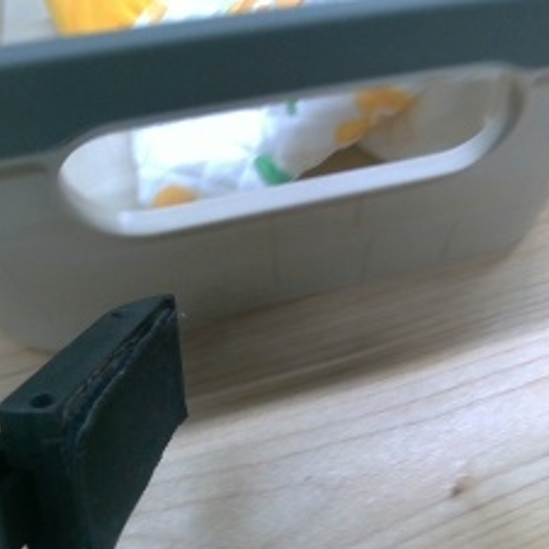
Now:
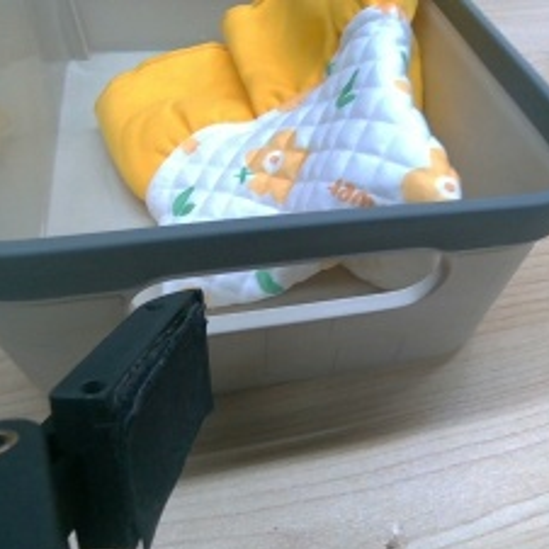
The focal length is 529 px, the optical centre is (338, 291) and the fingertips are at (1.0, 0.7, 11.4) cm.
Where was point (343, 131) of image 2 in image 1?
out of view
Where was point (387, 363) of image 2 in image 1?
[432, 262]
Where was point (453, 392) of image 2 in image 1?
[517, 294]
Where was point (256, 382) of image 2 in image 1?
[266, 299]
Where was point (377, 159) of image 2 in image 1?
out of view
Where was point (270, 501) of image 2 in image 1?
[299, 444]
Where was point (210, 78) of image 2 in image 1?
out of view
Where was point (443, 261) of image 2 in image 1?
[514, 91]
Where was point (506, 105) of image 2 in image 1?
out of view
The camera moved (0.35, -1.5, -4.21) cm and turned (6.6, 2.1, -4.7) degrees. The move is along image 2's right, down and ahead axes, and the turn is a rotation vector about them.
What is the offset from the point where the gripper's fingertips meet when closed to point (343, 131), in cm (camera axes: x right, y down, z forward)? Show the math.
Same point in image 1: out of view, so can't triangulate
Depth by eye ≈ 17.8 cm
Right of the camera = (x - centre x) · depth / focal length = (343 - 338) · 17.8 / 529 = 0.2 cm
Down from the camera = (y - centre y) · depth / focal length = (131 - 291) · 17.8 / 529 = -5.4 cm
From the fingertips = (right, down, depth) - fingertips = (0.2, -5.4, 17.8) - (1.0, 0.7, 11.4) = (-0.8, -6.1, 6.4) cm
Between the fingers? no
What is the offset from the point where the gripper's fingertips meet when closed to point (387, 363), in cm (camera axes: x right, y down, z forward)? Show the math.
Same point in image 1: (432, 262)
Lens distortion: small
Without the rotation = (432, 262) rotated by (-6.6, -2.1, 4.7) degrees = (412, 330)
Disparity in y = 330 - 363 = -33 px
Pixels from centre = 330 - 291 = 39 px
Depth = (focal length · move down - pixels from centre · move ahead) / disparity = (529 · (-1.5) - 39 · (-4.21)) / (-33) = (-793.5 - (-164.19)) / (-33) = -629.31 / (-33) = 19.1 cm
Right of the camera = (x - centre x) · depth / focal length = (387 - 338) · 19.1 / 529 = 1.8 cm
Down from the camera = (y - centre y) · depth / focal length = (363 - 291) · 19.1 / 529 = 2.6 cm
From the fingertips = (right, down, depth) - fingertips = (1.8, 2.6, 19.1) - (1.0, 0.7, 11.4) = (0.8, 1.9, 7.7) cm
Between the fingers? no
